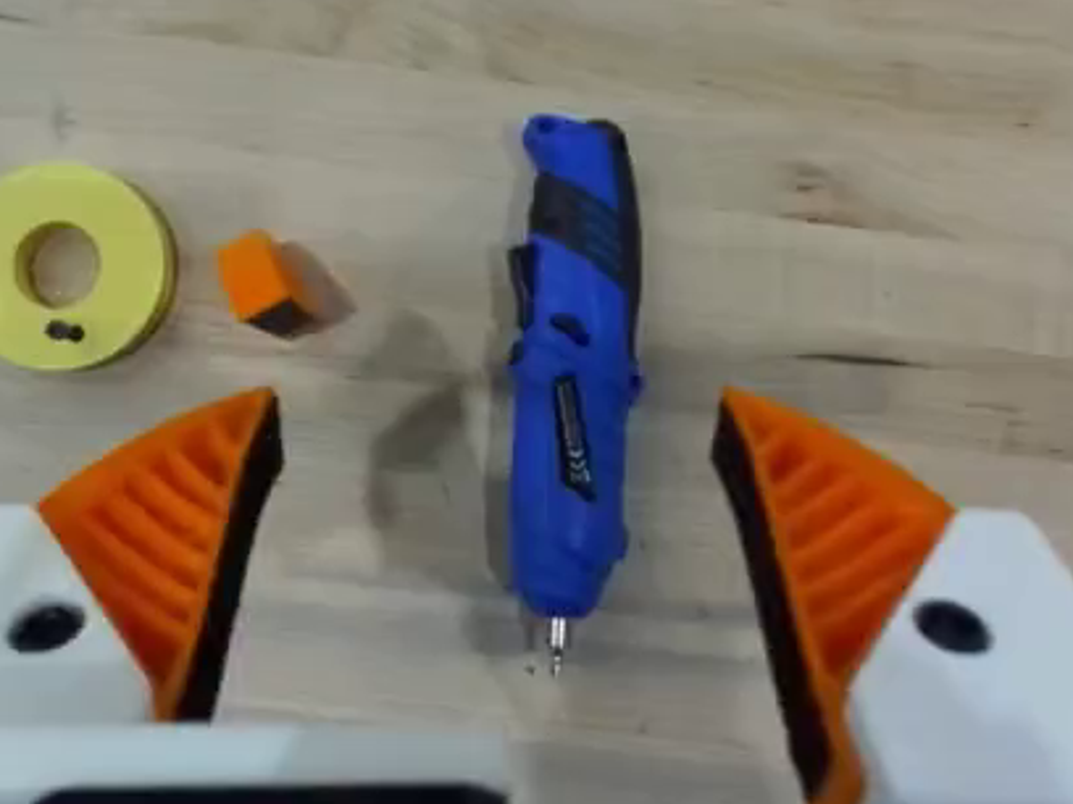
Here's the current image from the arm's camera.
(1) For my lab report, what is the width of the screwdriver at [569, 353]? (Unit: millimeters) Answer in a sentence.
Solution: To grasp the screwdriver at [569, 353], the gripper must open about 53 mm.
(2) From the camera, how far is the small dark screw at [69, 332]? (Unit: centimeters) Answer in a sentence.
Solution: Relative to the camera, the small dark screw at [69, 332] sits at a depth of 39.7 cm.
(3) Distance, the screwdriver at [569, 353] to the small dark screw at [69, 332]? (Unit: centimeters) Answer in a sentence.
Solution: The 3D distance between the screwdriver at [569, 353] and the small dark screw at [69, 332] comes to 20.6 cm.
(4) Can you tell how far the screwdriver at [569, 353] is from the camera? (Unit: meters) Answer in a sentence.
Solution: The screwdriver at [569, 353] appears at a camera distance of 0.384 m.
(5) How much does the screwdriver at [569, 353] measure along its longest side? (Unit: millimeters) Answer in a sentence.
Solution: The physical length of the screwdriver at [569, 353] comes to roughly 202 mm.
